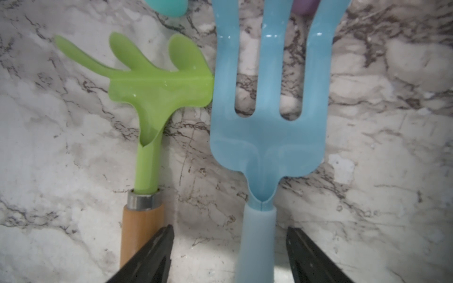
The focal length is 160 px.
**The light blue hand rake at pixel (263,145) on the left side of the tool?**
no

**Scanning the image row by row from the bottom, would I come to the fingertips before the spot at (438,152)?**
Yes.

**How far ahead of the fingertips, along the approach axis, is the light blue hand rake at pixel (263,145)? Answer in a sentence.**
The approach depth from the fingertips to the light blue hand rake at pixel (263,145) is about 1.5 cm.

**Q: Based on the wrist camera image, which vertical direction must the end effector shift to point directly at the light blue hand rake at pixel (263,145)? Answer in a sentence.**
Judging by the wrist camera, the tool tip reaches alignment with the light blue hand rake at pixel (263,145) by moving up.

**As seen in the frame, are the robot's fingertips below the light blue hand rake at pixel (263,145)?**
Yes.

